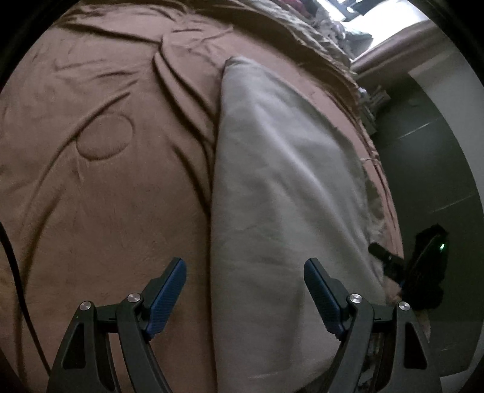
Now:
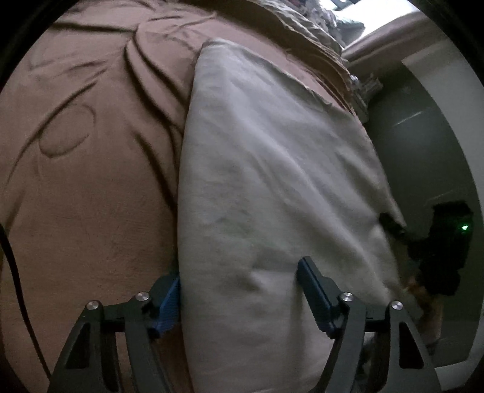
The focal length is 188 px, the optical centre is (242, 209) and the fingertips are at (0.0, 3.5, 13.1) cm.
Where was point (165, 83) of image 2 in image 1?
[194, 99]
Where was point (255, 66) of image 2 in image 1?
[274, 85]
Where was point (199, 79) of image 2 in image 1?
[227, 100]
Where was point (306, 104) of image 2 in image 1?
[318, 124]
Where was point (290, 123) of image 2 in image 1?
[305, 144]
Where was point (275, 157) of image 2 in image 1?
[296, 171]
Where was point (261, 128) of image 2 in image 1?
[283, 146]
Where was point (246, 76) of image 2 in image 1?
[268, 97]
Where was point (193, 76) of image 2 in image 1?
[219, 94]
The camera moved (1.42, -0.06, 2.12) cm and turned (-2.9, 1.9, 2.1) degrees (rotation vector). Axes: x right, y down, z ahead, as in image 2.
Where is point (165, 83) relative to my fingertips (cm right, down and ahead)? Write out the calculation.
In image 1: (194, 99)
Lens distortion: too large to triangulate
Depth by eye ≈ 14.4 cm
Right of the camera ≈ -7.7 cm
Down from the camera ≈ -12.6 cm
Offset = (right, down, depth) - fingertips = (-7.7, -12.6, 14.4) - (0.0, 3.5, 13.1) = (-7.7, -16.1, 1.3) cm
Between the fingers? no
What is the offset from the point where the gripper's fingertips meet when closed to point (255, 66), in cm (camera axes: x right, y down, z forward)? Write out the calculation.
In image 1: (274, 85)
Lens distortion: too large to triangulate
Depth by eye ≈ 19.0 cm
Right of the camera ≈ 1.6 cm
Down from the camera ≈ -18.7 cm
Offset = (right, down, depth) - fingertips = (1.6, -18.7, 19.0) - (0.0, 3.5, 13.1) = (1.6, -22.2, 5.9) cm
Between the fingers? no
